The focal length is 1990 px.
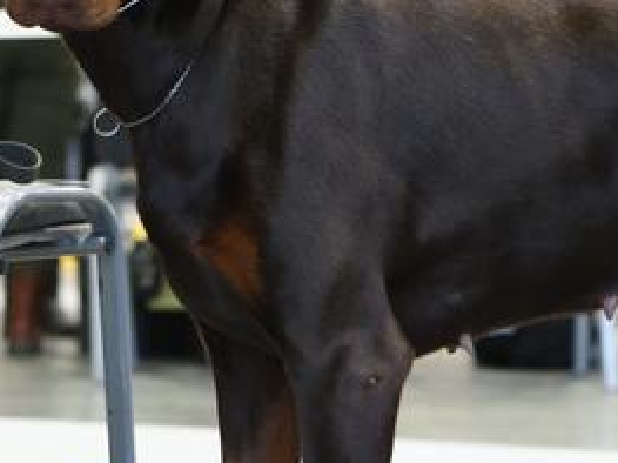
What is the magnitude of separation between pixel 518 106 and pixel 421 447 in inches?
106

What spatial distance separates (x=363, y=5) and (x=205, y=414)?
346 cm

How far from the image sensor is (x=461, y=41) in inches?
87.6

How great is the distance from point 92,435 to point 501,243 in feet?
9.83

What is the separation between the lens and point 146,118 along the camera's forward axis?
6.83 ft

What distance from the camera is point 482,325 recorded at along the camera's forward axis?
2.26 meters

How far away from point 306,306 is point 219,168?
170 mm

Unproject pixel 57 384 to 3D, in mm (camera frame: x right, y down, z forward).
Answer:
(-802, 487, 6375)

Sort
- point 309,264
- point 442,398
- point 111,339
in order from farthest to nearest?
point 442,398
point 111,339
point 309,264

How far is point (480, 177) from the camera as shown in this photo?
7.19ft

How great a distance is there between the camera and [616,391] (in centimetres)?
623

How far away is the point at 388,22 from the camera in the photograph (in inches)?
86.1

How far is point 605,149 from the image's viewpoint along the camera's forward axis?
7.34 ft

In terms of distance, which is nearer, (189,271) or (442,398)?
(189,271)

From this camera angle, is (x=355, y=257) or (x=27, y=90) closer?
(x=355, y=257)

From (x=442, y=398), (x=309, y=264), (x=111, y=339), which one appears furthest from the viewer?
(x=442, y=398)

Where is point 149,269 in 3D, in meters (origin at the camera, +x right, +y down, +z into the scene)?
(-0.57, 0.13, 7.05)

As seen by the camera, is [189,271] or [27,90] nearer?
[189,271]

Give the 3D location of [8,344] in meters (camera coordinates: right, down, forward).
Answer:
(-1.13, 0.42, 7.53)

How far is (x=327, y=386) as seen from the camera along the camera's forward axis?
2021 millimetres

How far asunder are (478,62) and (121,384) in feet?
2.79

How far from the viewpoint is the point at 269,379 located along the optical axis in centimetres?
224

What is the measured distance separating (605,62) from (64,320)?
627cm
